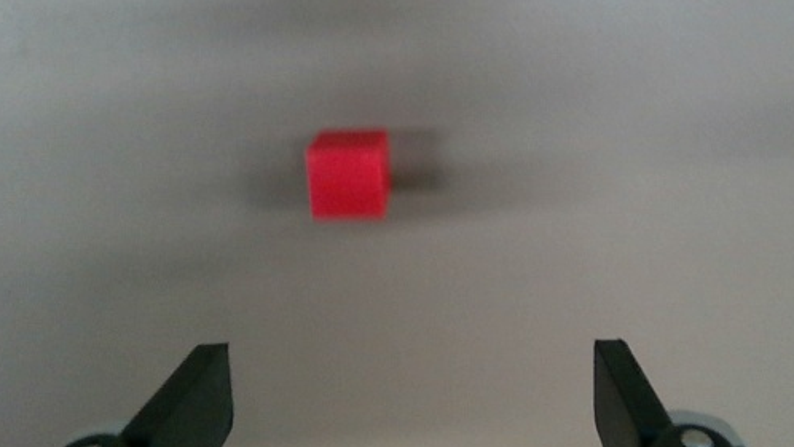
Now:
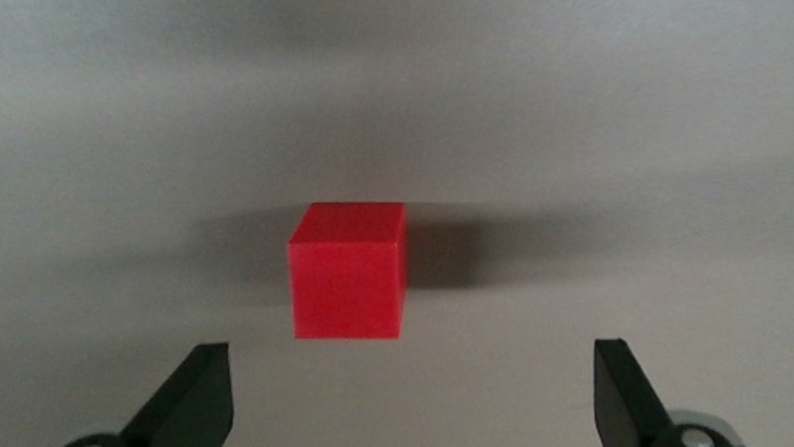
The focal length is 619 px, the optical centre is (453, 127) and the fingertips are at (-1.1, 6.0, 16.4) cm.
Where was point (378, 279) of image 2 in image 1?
[380, 179]
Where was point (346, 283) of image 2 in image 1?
[351, 179]
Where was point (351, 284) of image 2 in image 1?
[357, 182]
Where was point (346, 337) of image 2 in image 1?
[353, 217]
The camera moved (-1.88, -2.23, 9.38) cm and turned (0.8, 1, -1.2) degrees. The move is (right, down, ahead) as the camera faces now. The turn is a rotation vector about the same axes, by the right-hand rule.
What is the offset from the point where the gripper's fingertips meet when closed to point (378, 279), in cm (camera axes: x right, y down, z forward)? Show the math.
In image 1: (380, 179)
Lens distortion: small
Corrected for the turn = (380, 179) rotated by (-0.8, -1, 1.2) degrees = (368, 186)
Shift in y = 186 − 279 = -93 px
Pixels from centre = 186 − 127 = 59 px
Depth = (focal length × move down − pixels from centre × move ahead) ÷ shift = (619 × (-2.23) − 59 × 9.38) ÷ (-93) = (-1380.37 − 553.42) ÷ (-93) = -1933.79 ÷ (-93) = 20.8 cm
Right of the camera = (x − centre x) × depth ÷ focal length = (378 − 453) × 20.8 ÷ 619 = -2.5 cm
Down from the camera = (y − centre y) × depth ÷ focal length = (279 − 127) × 20.8 ÷ 619 = 5.1 cm
Offset = (right, down, depth) − fingertips = (-2.5, 5.1, 20.8) − (-1.1, 6.0, 16.4) = (-1.4, -0.9, 4.4) cm
Between the fingers? no
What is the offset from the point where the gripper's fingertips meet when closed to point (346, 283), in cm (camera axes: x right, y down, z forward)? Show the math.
In image 1: (351, 179)
Lens distortion: small
Corrected for the turn = (351, 179) rotated by (-0.8, -1, 1.2) degrees = (339, 186)
Shift in y = 186 − 283 = -97 px
Pixels from centre = 186 − 127 = 59 px
Depth = (focal length × move down − pixels from centre × move ahead) ÷ shift = (619 × (-2.23) − 59 × 9.38) ÷ (-97) = (-1380.37 − 553.42) ÷ (-97) = -1933.79 ÷ (-97) = 19.9 cm
Right of the camera = (x − centre x) × depth ÷ focal length = (346 − 453) × 19.9 ÷ 619 = -3.4 cm
Down from the camera = (y − centre y) × depth ÷ focal length = (283 − 127) × 19.9 ÷ 619 = 5.0 cm
Offset = (right, down, depth) − fingertips = (-3.4, 5.0, 19.9) − (-1.1, 6.0, 16.4) = (-2.3, -1.0, 3.5) cm
Between the fingers? no
